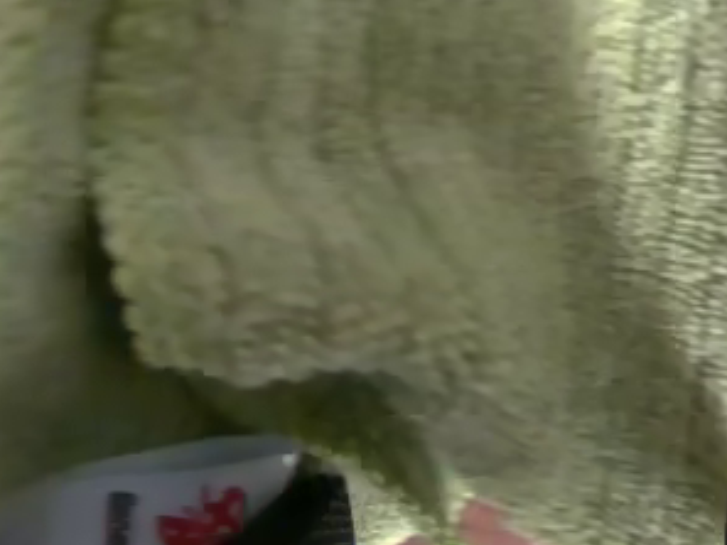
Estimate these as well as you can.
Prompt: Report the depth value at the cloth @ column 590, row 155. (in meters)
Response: 0.092

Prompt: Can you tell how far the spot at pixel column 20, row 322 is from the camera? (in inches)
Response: 2.8

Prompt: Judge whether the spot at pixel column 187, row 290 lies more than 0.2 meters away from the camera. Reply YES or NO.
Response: NO.

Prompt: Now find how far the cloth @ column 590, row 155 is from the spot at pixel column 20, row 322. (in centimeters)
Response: 6.1

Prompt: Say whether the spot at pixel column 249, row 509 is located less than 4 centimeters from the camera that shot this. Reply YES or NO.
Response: NO.

